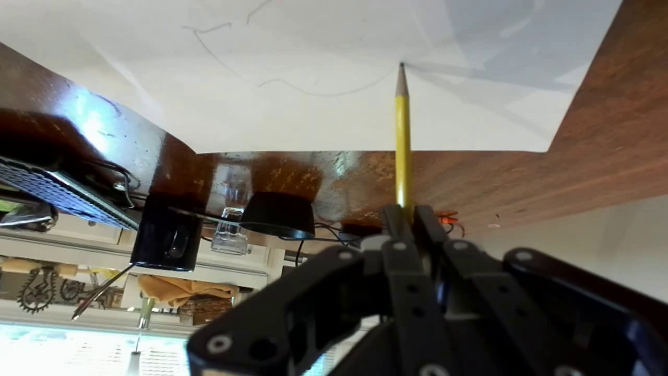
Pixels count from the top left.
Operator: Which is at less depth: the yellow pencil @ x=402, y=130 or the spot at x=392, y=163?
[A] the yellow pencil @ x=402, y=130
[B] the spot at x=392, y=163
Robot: [A] the yellow pencil @ x=402, y=130
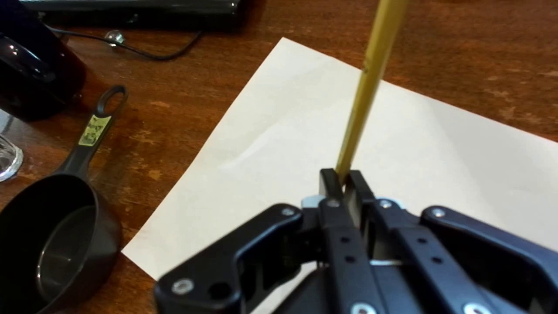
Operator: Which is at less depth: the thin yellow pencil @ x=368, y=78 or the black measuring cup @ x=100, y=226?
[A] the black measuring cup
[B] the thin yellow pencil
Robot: [B] the thin yellow pencil
